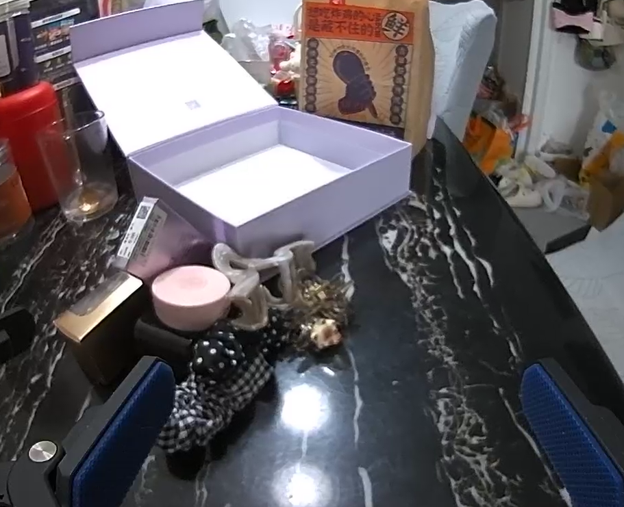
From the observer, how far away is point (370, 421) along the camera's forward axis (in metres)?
0.230

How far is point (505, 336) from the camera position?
27.4 cm

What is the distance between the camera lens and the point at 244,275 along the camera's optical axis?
0.256 m

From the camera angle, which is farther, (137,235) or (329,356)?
(329,356)

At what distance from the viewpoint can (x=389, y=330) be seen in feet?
0.947

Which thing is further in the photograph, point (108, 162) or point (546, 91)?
point (546, 91)

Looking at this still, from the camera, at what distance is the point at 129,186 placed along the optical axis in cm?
50.2

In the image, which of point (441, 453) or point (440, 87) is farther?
point (440, 87)

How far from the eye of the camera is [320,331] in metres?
0.268

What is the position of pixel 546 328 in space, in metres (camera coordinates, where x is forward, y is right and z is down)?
(0.275, 0.172, 0.058)

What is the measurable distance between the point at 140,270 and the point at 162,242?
2.4cm

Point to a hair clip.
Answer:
(261, 275)

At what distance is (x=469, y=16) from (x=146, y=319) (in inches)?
27.43

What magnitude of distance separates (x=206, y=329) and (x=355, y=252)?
0.165 meters

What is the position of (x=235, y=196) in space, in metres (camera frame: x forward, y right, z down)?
(0.454, -0.084, -0.062)

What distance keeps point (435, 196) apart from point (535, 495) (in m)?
0.331

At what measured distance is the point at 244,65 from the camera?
59.4 cm

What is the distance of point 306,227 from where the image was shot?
0.352 m
